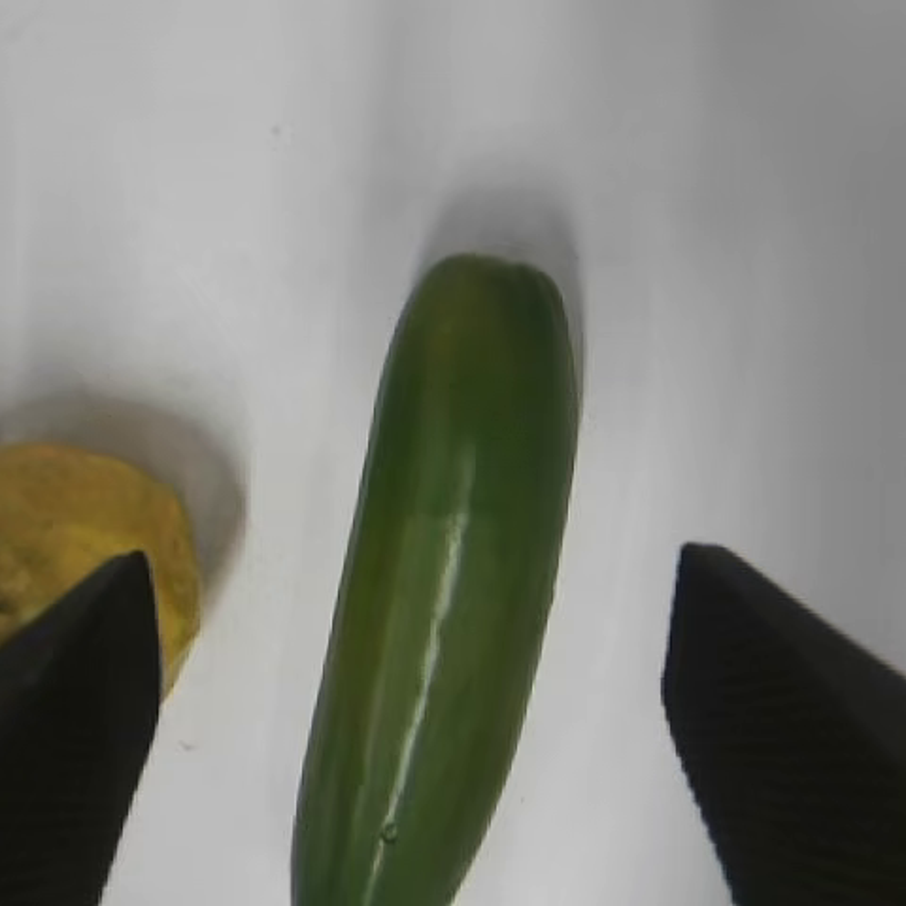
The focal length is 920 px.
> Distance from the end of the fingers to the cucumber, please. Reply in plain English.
Estimated at 66 millimetres.
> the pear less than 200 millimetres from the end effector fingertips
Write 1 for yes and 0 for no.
1
